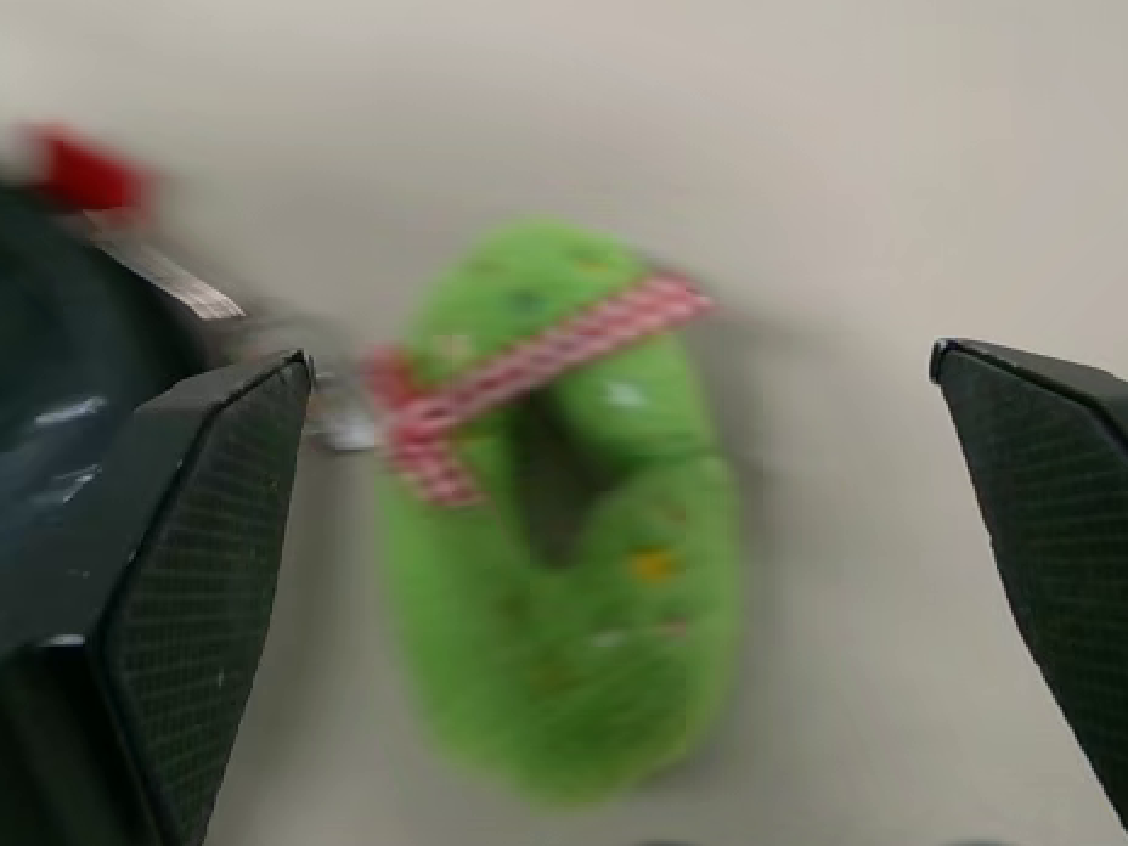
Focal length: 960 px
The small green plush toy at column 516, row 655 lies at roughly 12.9 cm from the camera.
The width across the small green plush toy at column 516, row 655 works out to 5.1 cm.
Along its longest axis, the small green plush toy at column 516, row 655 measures 8.5 cm.
